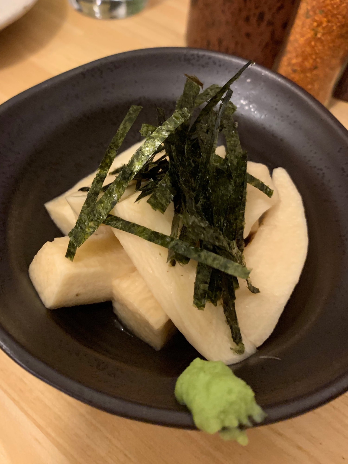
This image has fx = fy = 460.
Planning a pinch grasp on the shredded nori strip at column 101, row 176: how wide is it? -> 0.3 centimeters
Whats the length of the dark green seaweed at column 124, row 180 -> 5.5 centimeters
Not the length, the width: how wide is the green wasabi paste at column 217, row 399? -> 2.0 centimeters
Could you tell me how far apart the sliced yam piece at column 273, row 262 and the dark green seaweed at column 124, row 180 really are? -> 5.3 centimeters
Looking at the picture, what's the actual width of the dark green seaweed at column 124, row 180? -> 0.3 centimeters
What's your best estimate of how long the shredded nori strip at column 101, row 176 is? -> 5.0 centimeters
